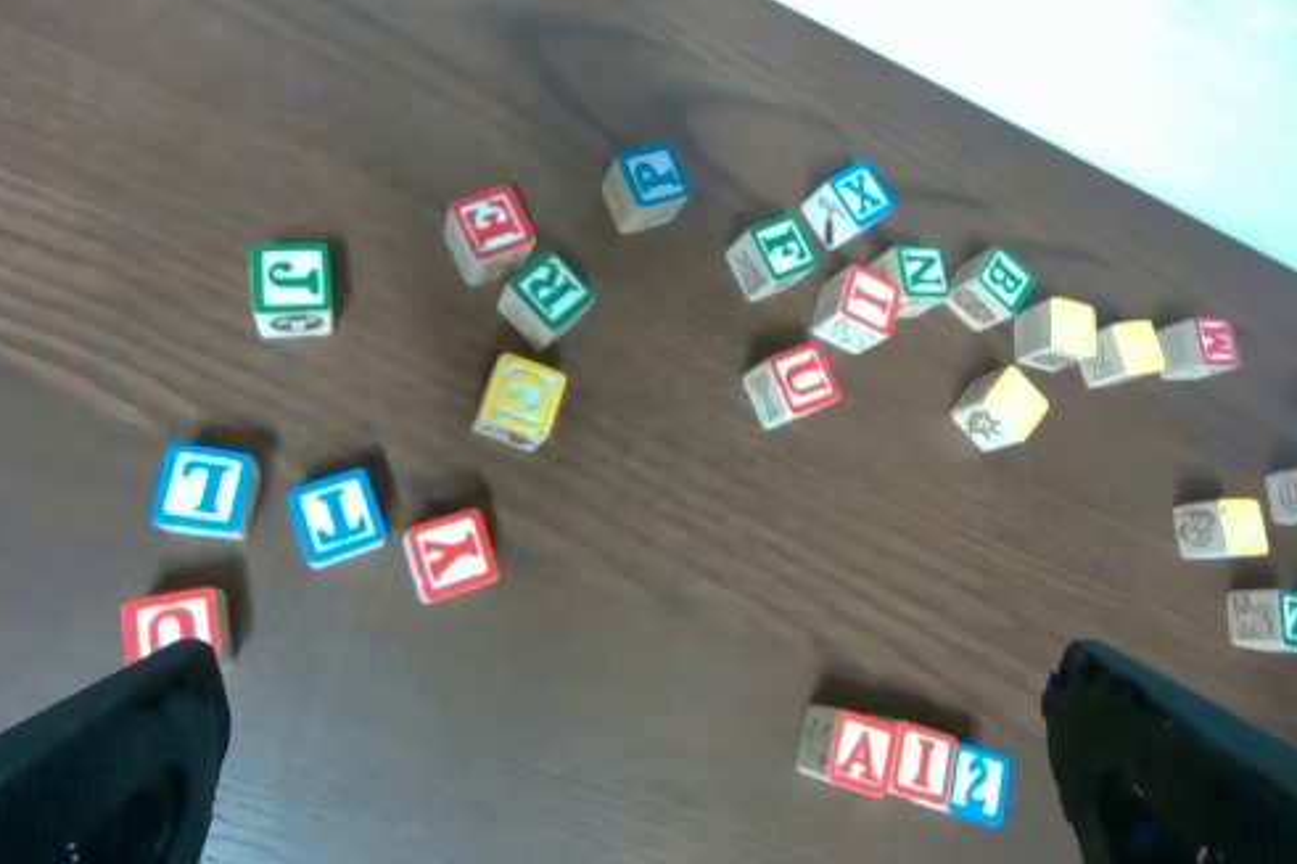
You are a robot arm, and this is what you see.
the on-screen vertical direction for getting the cube at x=526, y=384 to the red-lettered block at x=450, y=548 is down
To reach the horizontal middle of the picture, the red-lettered block at x=450, y=548 must slide right.
